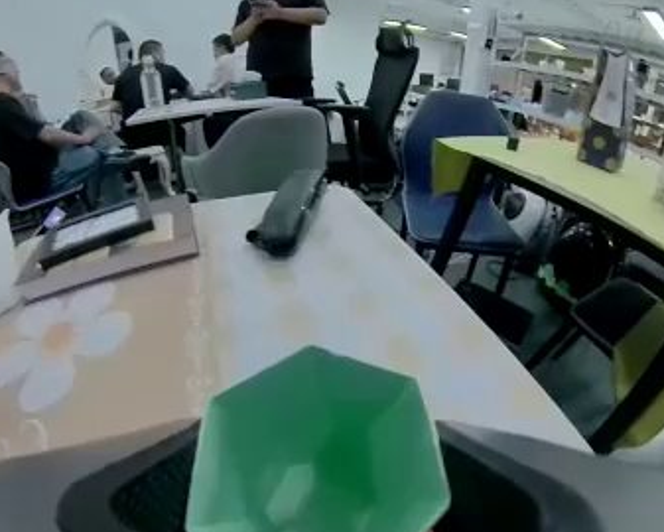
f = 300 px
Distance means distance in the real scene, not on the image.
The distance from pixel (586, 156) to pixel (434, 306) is 0.64 meters.
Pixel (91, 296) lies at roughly 0.28 meters from the camera.
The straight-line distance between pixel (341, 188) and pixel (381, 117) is 1.01 meters.
